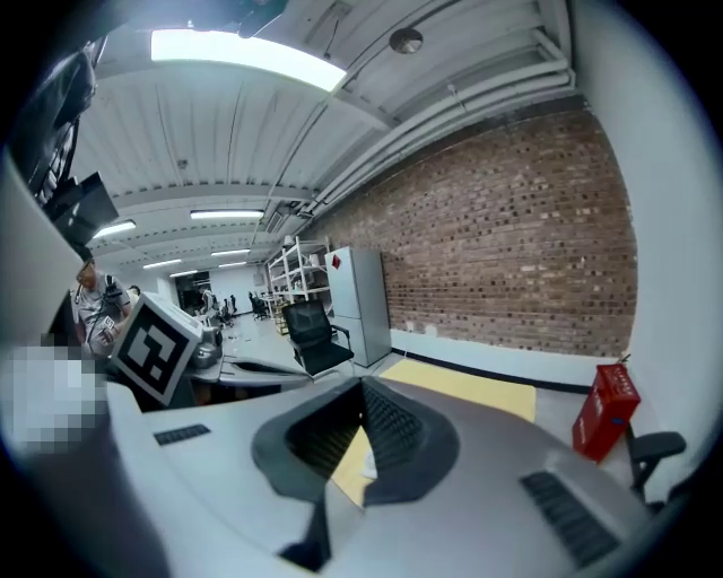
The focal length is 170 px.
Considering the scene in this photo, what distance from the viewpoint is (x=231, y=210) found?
2064mm

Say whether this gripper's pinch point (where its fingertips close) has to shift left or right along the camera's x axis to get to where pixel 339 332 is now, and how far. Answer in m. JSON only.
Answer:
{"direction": "left", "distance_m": 0.308}

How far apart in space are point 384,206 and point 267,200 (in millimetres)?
2151

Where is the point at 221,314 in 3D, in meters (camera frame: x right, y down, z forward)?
(-4.437, 0.685, 4.427)

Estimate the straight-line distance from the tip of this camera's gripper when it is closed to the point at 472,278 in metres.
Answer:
1.698

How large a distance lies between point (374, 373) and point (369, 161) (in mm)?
2455

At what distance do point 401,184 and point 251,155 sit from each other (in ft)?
6.070

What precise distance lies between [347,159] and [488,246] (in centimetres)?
210.4

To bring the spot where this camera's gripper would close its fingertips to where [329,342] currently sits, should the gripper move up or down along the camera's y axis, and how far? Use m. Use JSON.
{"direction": "down", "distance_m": 0.501}

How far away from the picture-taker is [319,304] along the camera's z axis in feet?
6.139

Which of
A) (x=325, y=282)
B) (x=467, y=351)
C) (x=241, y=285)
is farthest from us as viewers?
(x=241, y=285)

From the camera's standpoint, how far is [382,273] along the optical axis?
2.193 meters

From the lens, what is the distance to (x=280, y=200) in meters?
2.807

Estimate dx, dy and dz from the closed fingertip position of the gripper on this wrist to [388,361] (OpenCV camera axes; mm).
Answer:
(315, 828, 1959)

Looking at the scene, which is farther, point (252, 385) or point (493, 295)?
point (493, 295)

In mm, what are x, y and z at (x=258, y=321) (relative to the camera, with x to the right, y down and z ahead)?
(-3522, 957, 5130)

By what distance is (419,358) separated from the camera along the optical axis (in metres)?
2.024

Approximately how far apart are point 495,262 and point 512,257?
151 mm

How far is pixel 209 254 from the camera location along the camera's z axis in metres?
3.970

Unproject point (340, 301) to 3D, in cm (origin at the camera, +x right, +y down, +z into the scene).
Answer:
(-28.5, 11.7, 207.8)

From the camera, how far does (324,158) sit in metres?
1.934

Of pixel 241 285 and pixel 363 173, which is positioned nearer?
pixel 363 173

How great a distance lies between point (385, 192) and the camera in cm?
196.6

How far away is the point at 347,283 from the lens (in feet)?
6.313

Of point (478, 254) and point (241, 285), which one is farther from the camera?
point (241, 285)

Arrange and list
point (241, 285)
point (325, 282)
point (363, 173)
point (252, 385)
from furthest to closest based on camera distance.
point (241, 285) → point (325, 282) → point (363, 173) → point (252, 385)

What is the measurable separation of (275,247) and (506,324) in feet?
18.083
